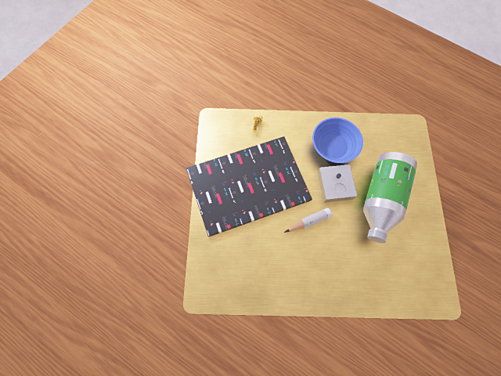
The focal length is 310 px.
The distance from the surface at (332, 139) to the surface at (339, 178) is 9.4cm.
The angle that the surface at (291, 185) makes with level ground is 0°.
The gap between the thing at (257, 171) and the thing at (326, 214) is 2.6cm.
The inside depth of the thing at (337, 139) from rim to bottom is 2.7cm.
